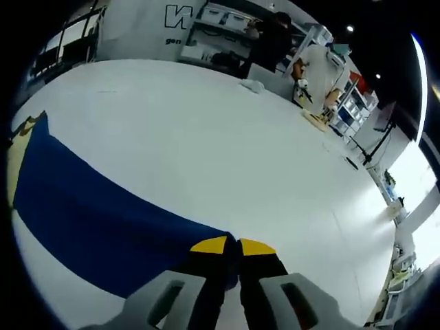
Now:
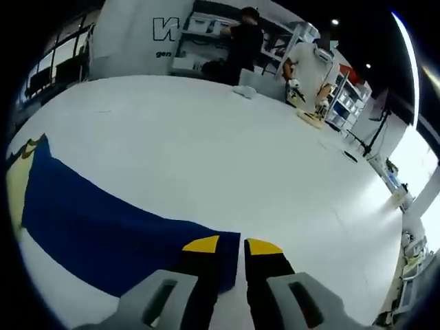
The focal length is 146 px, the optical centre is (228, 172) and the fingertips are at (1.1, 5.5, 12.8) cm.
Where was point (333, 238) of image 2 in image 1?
[329, 244]
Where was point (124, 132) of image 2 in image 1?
[127, 114]
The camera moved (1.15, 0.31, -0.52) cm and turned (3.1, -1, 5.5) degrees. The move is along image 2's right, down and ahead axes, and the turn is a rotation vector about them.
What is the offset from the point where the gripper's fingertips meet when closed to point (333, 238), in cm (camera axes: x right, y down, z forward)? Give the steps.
Same point in image 1: (329, 244)
Lens distortion: too large to triangulate
Depth ≈ 16.6 cm
Right of the camera ≈ 16.5 cm
Down from the camera ≈ 10.5 cm
Offset = (right, down, depth) - fingertips = (16.5, 10.5, 16.6) - (1.1, 5.5, 12.8) = (15.4, 5.0, 3.8) cm
Between the fingers? no
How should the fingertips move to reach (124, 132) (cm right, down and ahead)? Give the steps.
Same point in image 1: (127, 114)
Lens distortion: too large to triangulate
Depth ≈ 20.9 cm
Right of the camera ≈ -19.1 cm
Down from the camera ≈ -7.3 cm
Offset = (right, down, depth) - fingertips = (-19.1, -7.3, 20.9) - (1.1, 5.5, 12.8) = (-20.2, -12.8, 8.1) cm
Between the fingers? no
